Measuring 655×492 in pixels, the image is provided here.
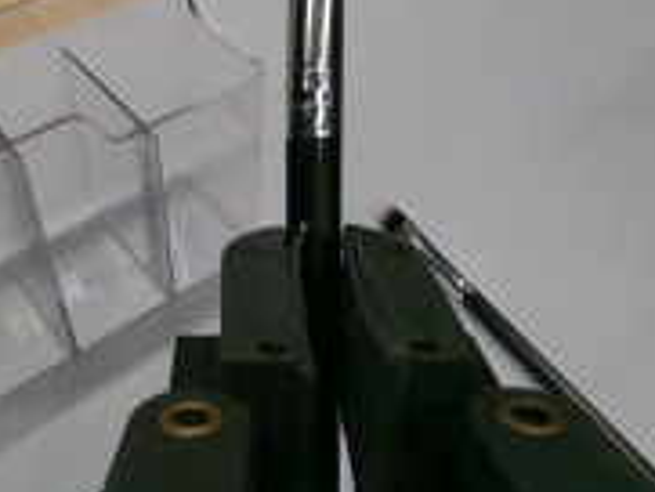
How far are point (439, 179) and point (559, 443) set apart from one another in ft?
0.921

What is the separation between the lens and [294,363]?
3.03 inches

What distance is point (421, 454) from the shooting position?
79mm

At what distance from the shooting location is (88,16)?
254 mm

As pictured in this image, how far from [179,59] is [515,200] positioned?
0.498ft

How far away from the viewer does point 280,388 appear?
0.077 metres

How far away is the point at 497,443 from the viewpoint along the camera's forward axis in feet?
0.227

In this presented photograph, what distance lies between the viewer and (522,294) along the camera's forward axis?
0.306 metres

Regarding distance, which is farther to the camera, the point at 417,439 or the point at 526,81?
the point at 526,81

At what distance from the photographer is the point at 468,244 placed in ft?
1.055

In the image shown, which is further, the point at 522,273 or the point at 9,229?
the point at 522,273

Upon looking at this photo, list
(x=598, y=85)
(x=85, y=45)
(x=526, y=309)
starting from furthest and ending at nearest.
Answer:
1. (x=598, y=85)
2. (x=526, y=309)
3. (x=85, y=45)

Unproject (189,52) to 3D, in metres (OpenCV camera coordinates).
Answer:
(-0.049, -0.068, 0.274)

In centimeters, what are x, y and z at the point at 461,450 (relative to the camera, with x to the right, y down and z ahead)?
(1.2, 1.9, 7.5)

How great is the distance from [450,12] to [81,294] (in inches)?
10.83

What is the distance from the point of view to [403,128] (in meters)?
0.367

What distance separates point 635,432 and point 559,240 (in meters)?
0.085

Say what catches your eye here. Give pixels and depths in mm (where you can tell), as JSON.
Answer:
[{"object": "brush", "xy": [313, 16]}, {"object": "organizer", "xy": [27, 157], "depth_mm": 200}]
